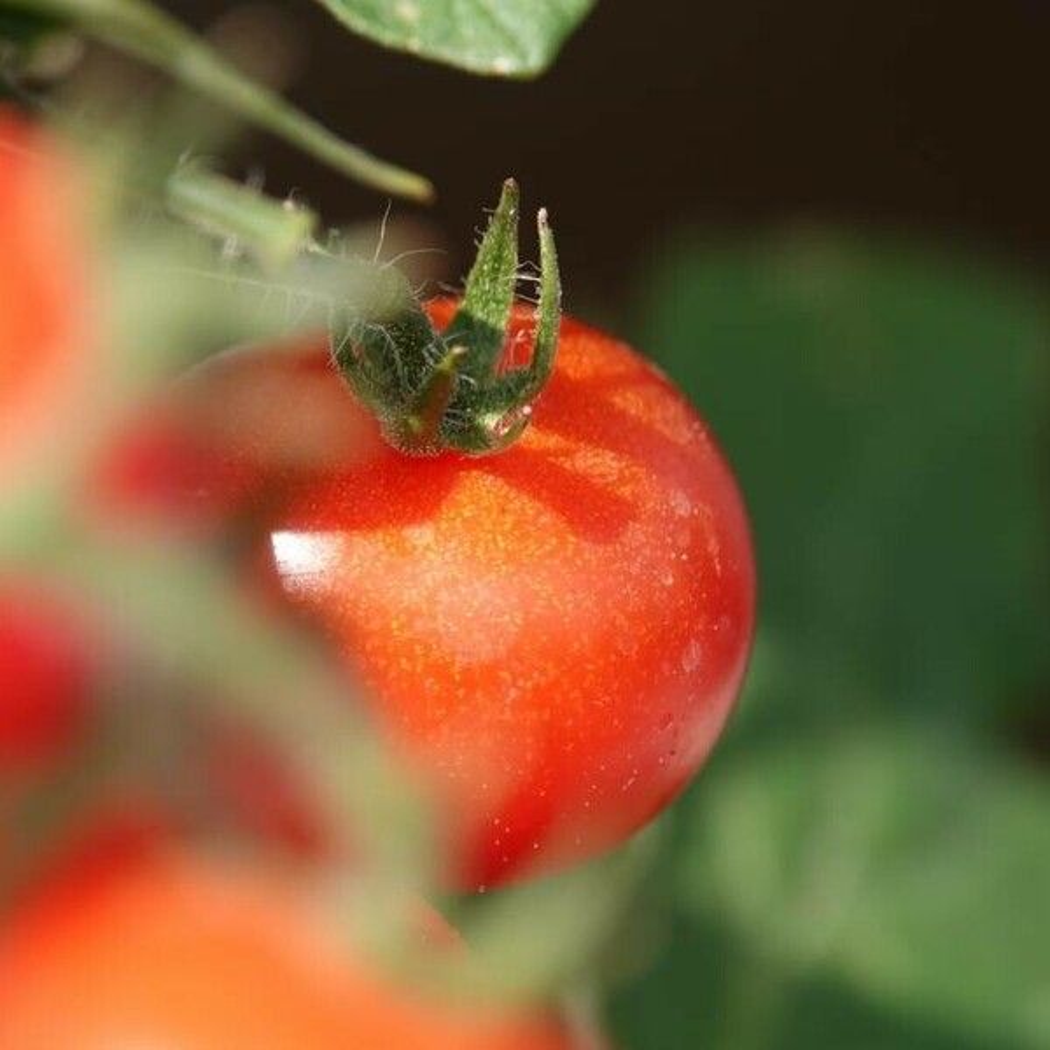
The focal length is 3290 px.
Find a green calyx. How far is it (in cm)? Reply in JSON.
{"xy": [455, 357], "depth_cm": 15.7}
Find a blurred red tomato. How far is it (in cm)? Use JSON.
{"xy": [494, 580], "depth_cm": 16.5}
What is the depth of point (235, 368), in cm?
16.5
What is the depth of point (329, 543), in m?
0.162
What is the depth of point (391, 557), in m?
0.163
